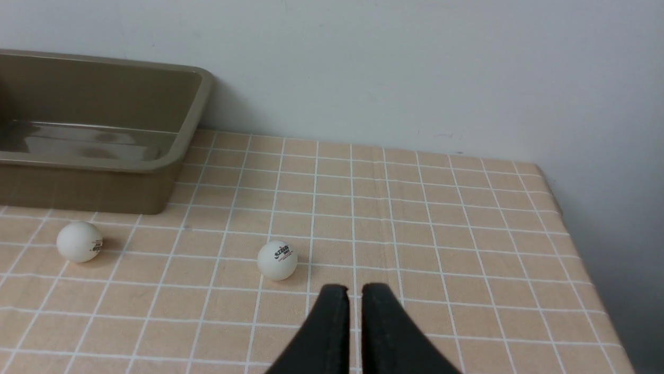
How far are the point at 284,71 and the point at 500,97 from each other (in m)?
0.291

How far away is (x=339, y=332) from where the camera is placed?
90mm

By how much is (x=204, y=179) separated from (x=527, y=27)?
436 mm

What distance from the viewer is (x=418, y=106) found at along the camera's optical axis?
0.659 m

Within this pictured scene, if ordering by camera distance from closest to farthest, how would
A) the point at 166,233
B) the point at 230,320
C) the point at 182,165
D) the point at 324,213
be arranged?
1. the point at 230,320
2. the point at 166,233
3. the point at 324,213
4. the point at 182,165

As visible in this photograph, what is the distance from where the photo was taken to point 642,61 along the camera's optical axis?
1.972 feet

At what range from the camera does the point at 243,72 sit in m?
0.643

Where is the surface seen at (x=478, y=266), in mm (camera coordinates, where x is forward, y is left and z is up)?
(531, -163, -89)

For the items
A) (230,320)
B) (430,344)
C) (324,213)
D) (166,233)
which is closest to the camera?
(430,344)

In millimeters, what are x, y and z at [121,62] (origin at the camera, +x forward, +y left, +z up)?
(625, 269, 159)

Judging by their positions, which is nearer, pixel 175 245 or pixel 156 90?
pixel 175 245

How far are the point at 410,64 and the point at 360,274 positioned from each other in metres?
0.284

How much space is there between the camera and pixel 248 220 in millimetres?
555

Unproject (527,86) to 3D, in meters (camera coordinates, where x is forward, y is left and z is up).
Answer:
(0.632, -0.256, 0.132)

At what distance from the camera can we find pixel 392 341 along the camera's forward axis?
86 millimetres

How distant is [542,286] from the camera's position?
1.695 feet

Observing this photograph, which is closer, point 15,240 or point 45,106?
point 15,240

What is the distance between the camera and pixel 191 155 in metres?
0.639

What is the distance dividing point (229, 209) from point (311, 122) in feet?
0.630

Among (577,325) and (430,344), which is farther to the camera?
(577,325)

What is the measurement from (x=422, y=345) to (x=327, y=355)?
0.67 inches

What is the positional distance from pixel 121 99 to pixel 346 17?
316 millimetres

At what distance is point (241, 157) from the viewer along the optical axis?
647 mm
